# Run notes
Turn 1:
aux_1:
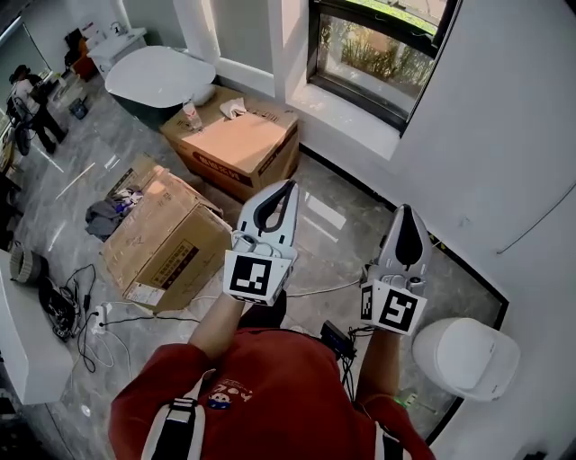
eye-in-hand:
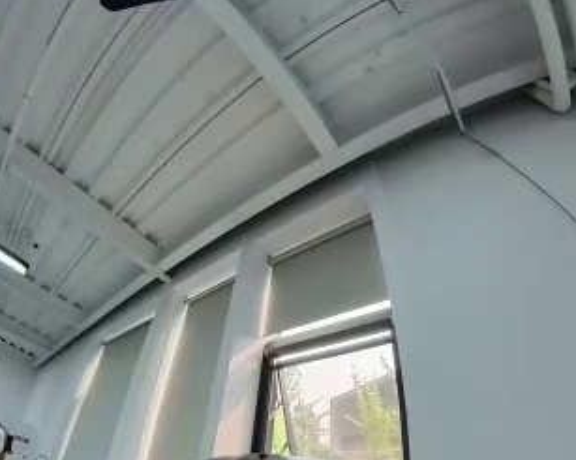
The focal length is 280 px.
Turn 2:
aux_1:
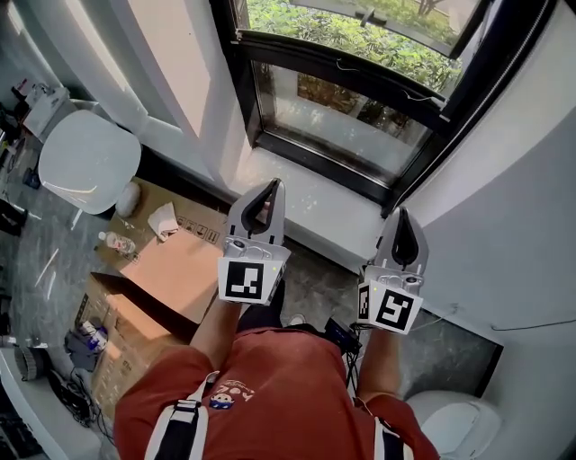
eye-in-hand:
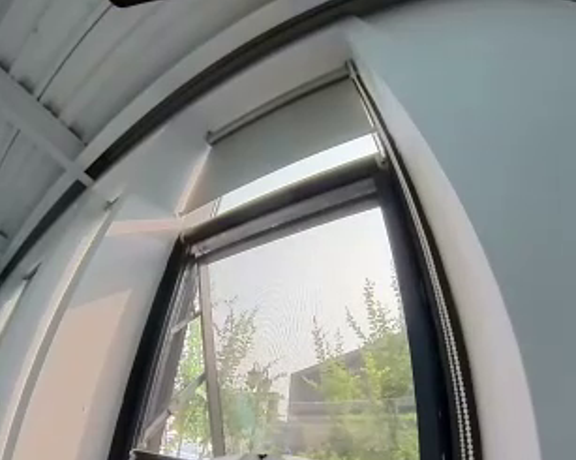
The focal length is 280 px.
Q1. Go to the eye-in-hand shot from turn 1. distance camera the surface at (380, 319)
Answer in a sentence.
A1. From the look of it, the surface at (380, 319) is 1.15m from the camera.

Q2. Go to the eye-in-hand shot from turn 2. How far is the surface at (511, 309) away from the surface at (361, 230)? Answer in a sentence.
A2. The distance from the surface at (511, 309) to the surface at (361, 230) is 0.68m.

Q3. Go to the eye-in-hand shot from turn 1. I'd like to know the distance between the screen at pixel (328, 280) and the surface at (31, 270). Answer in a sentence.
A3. The direct distance between the screen at pixel (328, 280) and the surface at (31, 270) works out to 3.41m.

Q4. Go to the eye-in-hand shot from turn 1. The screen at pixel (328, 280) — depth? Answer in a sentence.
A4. Looking through the camera, the screen at pixel (328, 280) is about 1.45m away.

